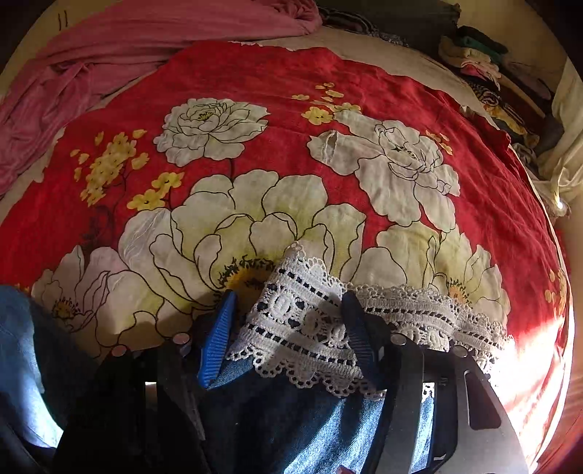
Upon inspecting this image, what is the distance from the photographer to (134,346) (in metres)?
0.094

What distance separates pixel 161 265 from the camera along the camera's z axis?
120mm

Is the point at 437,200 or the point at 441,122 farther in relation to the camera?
the point at 441,122

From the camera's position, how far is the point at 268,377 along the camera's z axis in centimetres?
9.5

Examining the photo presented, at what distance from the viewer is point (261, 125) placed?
0.593 feet

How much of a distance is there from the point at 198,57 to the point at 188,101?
0.281 m

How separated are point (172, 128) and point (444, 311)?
265mm

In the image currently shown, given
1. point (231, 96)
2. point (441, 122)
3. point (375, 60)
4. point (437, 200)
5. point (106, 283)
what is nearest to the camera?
point (106, 283)

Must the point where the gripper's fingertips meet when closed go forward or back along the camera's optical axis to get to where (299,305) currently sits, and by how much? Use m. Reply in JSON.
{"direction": "back", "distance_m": 0.022}

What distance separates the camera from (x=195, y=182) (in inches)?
5.92

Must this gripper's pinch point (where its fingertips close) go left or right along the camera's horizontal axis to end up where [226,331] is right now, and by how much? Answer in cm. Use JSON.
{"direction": "left", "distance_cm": 2.9}

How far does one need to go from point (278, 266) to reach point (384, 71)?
476mm

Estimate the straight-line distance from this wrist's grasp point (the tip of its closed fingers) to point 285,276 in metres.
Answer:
0.026

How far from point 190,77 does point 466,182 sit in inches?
17.42

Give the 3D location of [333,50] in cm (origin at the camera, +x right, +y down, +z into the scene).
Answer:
(13.1, -55.2, 47.4)

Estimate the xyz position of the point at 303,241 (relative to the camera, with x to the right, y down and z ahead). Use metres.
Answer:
(0.008, 0.002, 0.135)

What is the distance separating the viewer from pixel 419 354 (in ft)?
0.203

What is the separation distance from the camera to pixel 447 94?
1.062 feet

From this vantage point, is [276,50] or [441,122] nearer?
[441,122]

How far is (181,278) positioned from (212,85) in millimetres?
287

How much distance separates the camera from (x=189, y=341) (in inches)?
2.75

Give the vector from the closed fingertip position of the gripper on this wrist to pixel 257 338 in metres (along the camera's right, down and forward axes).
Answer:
(-0.016, 0.010, -0.032)

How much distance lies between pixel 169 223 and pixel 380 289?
140 mm

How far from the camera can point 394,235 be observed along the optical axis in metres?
0.142

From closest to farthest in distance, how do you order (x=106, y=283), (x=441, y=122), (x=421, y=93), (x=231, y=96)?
1. (x=106, y=283)
2. (x=231, y=96)
3. (x=441, y=122)
4. (x=421, y=93)

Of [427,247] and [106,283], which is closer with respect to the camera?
[106,283]

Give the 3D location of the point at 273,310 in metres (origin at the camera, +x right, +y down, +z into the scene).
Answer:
(-0.007, 0.034, 0.103)
